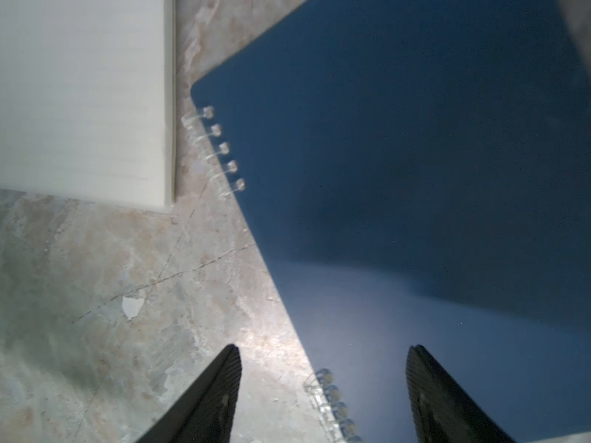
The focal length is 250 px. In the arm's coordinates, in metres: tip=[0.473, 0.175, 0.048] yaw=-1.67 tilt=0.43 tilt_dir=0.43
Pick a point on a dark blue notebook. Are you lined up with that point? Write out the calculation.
Dark blue notebook: pixel (440, 203)
Going straight down, the gripper lands at: (336, 311)
Gap right in the image: about 0.048 m
Gap up in the image: about 0.055 m
Image right, in the arm's axes = (cos(yaw), sin(yaw)) = (cos(-1.67), sin(-1.67)) = (-0.099, -0.995)
Image up, in the arm's axes = (-sin(yaw), cos(yaw)) = (0.995, -0.099)
Move = gap right * image right + gap up * image up = 0.048 * (-0.099, -0.995) + 0.055 * (0.995, -0.099) = (0.050, -0.053) m
Target = tip + move = (0.473, 0.175) + (0.050, -0.053) = (0.523, 0.122) m
Length of the move = sqrt(0.050^2 + (-0.053)^2) = 0.073 m
Lined up (within 0.02 m)? 0.073 >= 0.02, so no
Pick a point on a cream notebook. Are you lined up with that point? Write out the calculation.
Cream notebook: pixel (73, 68)
Going straight down, the gripper lands at: (336, 311)
Gap right in the image: about -0.159 m
Gap up in the image: about 0.128 m
Image right, in the arm's axes = (cos(yaw), sin(yaw)) = (cos(-1.67), sin(-1.67)) = (-0.099, -0.995)
Image up, in the arm's axes = (-sin(yaw), cos(yaw)) = (0.995, -0.099)
Move = gap right * image right + gap up * image up = -0.159 * (-0.099, -0.995) + 0.128 * (0.995, -0.099) = (0.143, 0.146) m
Target = tip + move = (0.473, 0.175) + (0.143, 0.146) = (0.616, 0.321) m
Length of the move = sqrt(0.143^2 + 0.146^2) = 0.204 m
Lined up (within 0.02 m)? 0.204 >= 0.02, so no
